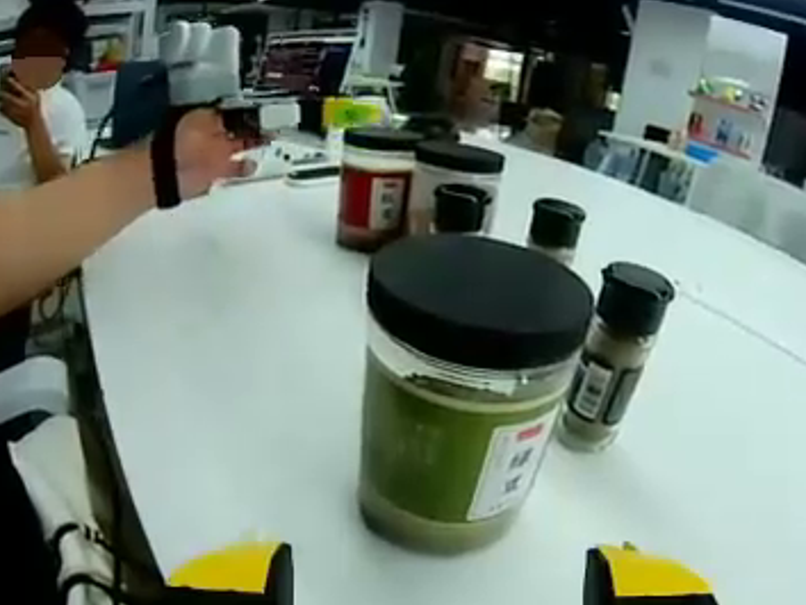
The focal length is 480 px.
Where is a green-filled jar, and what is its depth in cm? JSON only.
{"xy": [479, 387], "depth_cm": 15.1}
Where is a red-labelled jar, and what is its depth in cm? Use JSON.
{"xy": [374, 192], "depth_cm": 45.4}
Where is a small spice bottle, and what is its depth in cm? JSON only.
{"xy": [609, 360], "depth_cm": 24.0}
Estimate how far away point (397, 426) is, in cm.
16.9
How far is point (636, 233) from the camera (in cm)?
72.0
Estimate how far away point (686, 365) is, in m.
0.381
